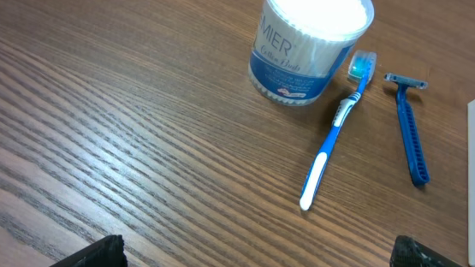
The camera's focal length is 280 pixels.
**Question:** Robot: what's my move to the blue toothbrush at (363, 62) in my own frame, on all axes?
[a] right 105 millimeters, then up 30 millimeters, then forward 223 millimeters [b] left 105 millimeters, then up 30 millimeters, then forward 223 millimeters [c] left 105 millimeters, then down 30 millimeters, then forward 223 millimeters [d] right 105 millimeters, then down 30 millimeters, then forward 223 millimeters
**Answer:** [a]

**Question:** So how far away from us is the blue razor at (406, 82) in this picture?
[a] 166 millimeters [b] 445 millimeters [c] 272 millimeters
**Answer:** [c]

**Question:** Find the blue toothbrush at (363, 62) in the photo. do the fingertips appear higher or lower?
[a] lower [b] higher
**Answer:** [a]

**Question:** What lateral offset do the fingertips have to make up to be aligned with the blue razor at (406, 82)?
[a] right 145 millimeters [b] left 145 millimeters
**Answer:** [a]

